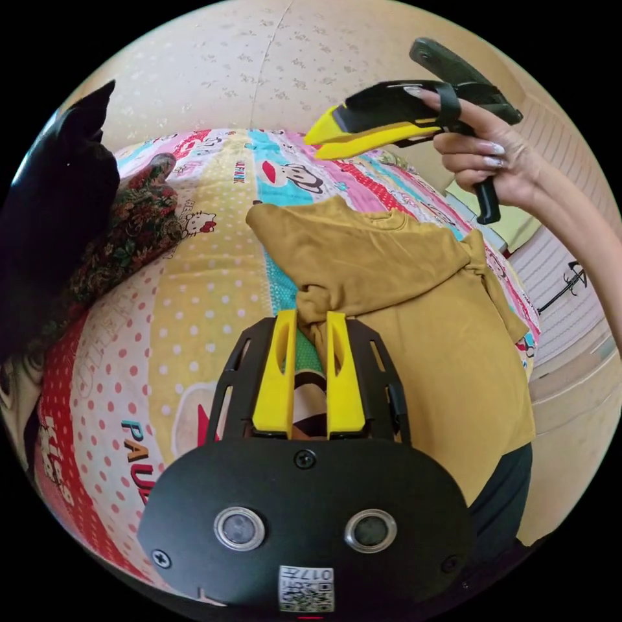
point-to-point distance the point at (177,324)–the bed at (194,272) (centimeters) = 7.1
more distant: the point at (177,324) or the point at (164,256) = point at (164,256)
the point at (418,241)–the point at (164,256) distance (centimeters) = 51.2
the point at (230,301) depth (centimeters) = 18.2
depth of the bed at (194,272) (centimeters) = 18.8
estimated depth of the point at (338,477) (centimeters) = 4.1
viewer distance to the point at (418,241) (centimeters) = 38.8
